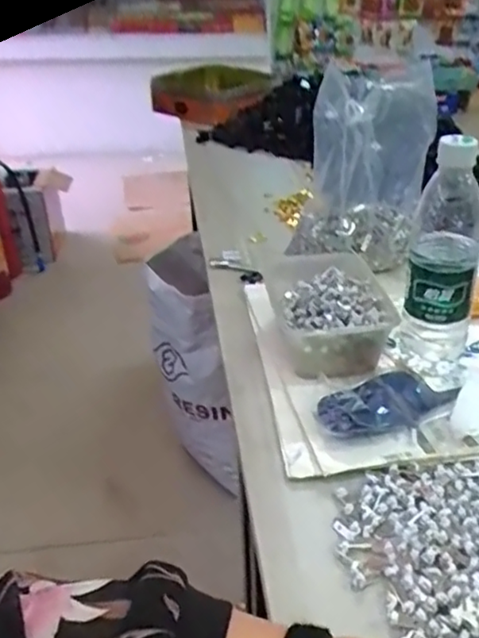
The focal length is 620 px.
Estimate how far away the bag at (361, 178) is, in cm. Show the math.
Edges: (420, 60), (378, 271)
Real size: about 25.2 cm
Size in pixels = sqrt((420 - 378)^2 + (271 - 60)^2) = 215 px
Depth = focal length * real size / size in pixels = 620 * 25.2 / 215 = 72.7 cm
